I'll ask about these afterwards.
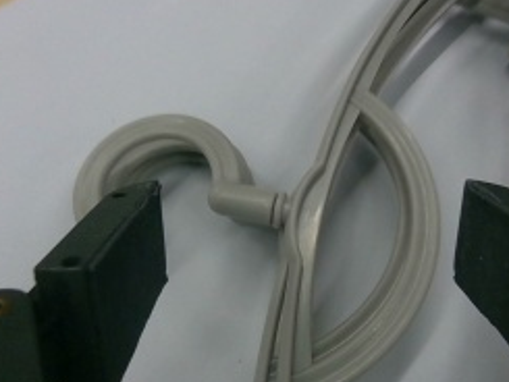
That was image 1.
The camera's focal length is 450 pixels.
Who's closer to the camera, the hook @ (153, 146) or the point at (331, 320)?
the point at (331, 320)

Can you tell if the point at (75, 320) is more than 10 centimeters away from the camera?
no

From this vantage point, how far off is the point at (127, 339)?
8.1 centimeters

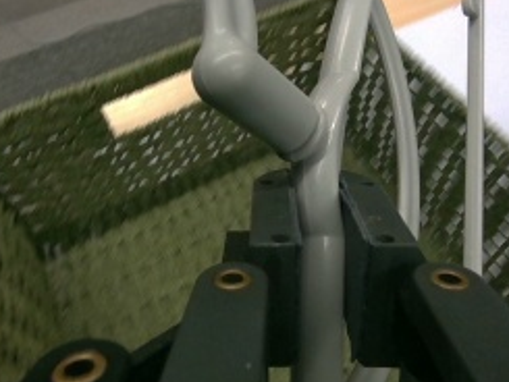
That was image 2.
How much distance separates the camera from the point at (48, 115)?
26.1 centimeters

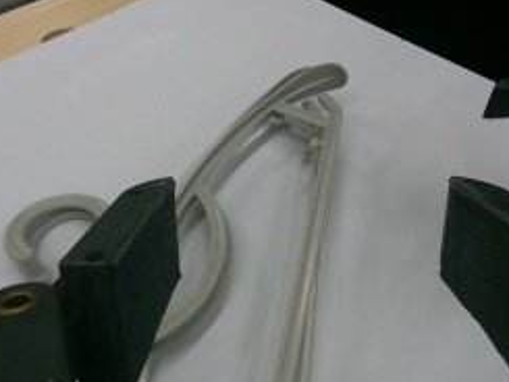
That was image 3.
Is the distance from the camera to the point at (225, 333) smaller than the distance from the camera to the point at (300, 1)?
yes

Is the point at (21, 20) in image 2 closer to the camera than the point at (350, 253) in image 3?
no

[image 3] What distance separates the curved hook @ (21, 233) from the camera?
29.4 centimeters

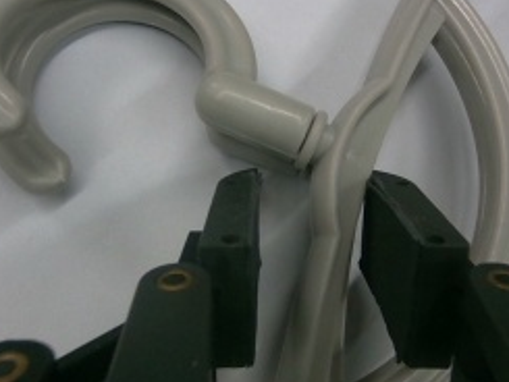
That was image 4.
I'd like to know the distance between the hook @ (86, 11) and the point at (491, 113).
10.0 centimeters

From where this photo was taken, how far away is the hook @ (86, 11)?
11.4 centimeters

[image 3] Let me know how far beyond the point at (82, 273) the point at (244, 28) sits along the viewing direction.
40.3 centimeters

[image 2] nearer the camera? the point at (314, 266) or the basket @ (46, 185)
the point at (314, 266)

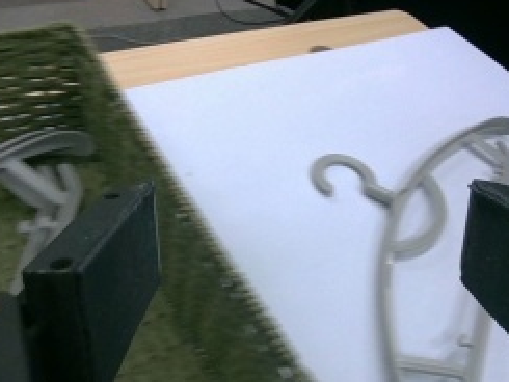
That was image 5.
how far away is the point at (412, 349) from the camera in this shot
34.3 centimeters

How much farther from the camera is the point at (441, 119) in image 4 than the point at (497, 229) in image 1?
5.0 centimeters

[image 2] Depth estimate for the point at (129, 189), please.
34.0 centimeters

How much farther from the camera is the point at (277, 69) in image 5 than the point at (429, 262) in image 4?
48.8 centimeters

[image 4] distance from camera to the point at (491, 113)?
9.5 centimeters

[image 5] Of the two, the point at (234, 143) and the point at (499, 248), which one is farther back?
the point at (234, 143)

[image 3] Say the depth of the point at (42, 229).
30.1 centimeters

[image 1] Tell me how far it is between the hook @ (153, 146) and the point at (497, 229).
16.0 centimeters

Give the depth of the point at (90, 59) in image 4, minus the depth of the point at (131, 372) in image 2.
5.6 centimeters

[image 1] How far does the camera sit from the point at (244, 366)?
17.1 centimeters

